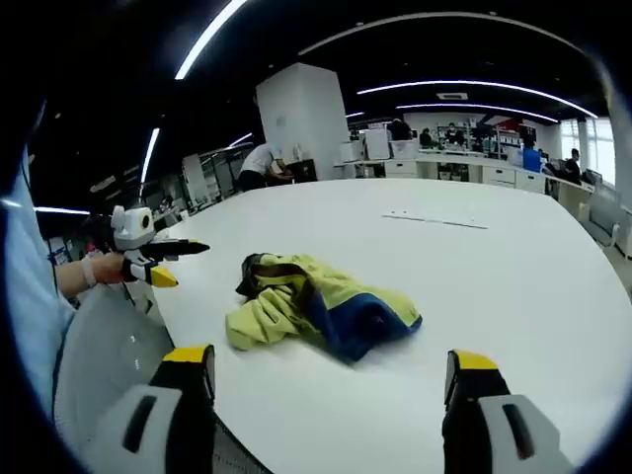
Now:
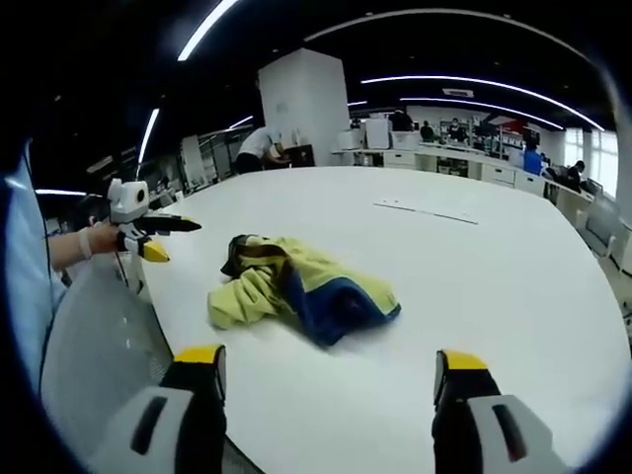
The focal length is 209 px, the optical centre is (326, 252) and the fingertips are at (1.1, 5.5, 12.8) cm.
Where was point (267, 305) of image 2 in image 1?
[288, 325]
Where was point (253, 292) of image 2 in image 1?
[273, 313]
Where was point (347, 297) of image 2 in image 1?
[372, 313]
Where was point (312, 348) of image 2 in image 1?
[337, 364]
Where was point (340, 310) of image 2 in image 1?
[366, 326]
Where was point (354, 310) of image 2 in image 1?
[380, 325]
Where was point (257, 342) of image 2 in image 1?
[279, 361]
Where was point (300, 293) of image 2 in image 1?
[323, 311]
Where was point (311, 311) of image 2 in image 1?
[335, 328]
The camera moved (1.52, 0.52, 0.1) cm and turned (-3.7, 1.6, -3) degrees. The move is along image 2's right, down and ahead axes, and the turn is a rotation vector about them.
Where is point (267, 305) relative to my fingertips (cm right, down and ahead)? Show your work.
Same point in image 1: (288, 325)
Lens distortion: too large to triangulate
Depth ≈ 24.3 cm
Right of the camera ≈ -7.2 cm
Down from the camera ≈ 6.5 cm
Offset = (right, down, depth) - fingertips = (-7.2, 6.5, 24.3) - (1.1, 5.5, 12.8) = (-8.3, 1.0, 11.5) cm
Between the fingers? no
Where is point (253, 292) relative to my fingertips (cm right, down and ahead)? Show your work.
Same point in image 1: (273, 313)
Lens distortion: too large to triangulate
Depth ≈ 24.7 cm
Right of the camera ≈ -9.1 cm
Down from the camera ≈ 5.0 cm
Offset = (right, down, depth) - fingertips = (-9.1, 5.0, 24.7) - (1.1, 5.5, 12.8) = (-10.2, -0.5, 11.9) cm
Between the fingers? no
